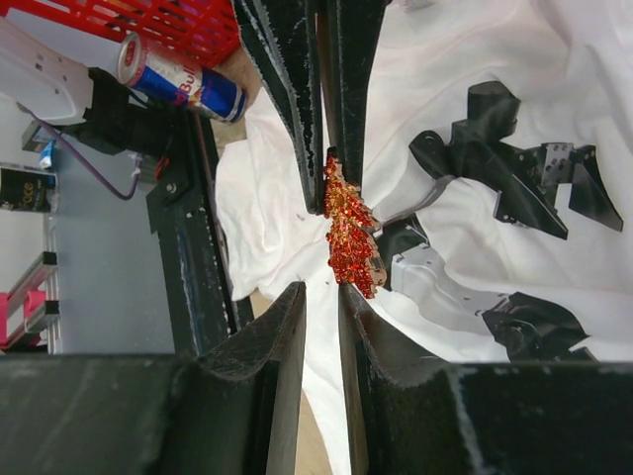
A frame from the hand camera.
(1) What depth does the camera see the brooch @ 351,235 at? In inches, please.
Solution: 4.4 in
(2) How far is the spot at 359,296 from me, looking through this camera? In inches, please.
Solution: 4.9 in
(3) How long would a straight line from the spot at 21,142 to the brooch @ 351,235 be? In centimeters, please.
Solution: 112.5 cm
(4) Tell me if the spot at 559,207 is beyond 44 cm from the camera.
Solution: nope
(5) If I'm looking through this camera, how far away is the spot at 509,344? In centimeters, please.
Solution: 25.8 cm
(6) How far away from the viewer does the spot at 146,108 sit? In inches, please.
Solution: 20.3 in
